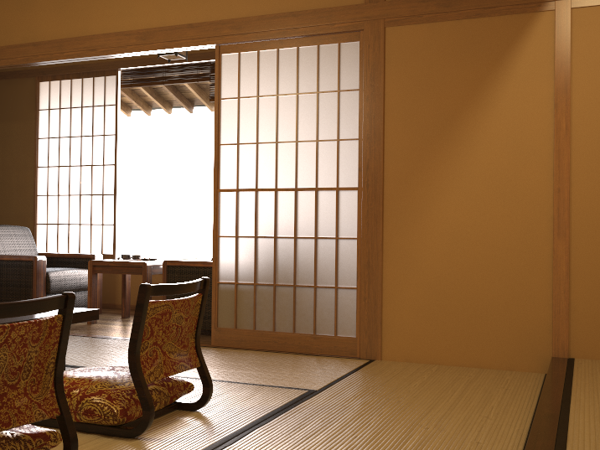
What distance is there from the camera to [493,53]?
163 inches

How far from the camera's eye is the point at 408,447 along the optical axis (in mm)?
2579

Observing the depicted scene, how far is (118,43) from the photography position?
16.4 ft

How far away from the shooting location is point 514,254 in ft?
13.4

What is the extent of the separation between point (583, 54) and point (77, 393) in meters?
3.05

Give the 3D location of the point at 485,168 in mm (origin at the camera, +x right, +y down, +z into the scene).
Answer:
(1020, -314, 4150)

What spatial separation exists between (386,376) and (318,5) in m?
2.24

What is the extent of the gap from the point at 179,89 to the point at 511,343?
537cm

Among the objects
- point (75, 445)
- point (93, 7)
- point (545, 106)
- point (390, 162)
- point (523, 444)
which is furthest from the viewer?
point (93, 7)

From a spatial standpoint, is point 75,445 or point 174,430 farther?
point 174,430

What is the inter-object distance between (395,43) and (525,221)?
125cm

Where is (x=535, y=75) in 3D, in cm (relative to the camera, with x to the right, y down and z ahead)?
(126, -80, 407)

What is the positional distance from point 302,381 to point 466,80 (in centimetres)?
190

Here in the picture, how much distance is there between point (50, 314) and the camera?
10.6 ft

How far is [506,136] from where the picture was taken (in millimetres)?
4115

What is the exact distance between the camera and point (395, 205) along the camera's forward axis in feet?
14.2

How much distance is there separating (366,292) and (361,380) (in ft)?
2.45

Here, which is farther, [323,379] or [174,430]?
[323,379]

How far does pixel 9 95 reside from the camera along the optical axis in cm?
748

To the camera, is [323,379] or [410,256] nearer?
[323,379]

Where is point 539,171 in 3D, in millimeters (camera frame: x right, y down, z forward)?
(1279, -287, 4051)

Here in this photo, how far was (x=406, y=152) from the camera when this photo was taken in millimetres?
4309

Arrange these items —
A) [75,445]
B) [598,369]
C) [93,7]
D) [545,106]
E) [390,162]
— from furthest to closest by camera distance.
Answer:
[93,7]
[390,162]
[545,106]
[598,369]
[75,445]
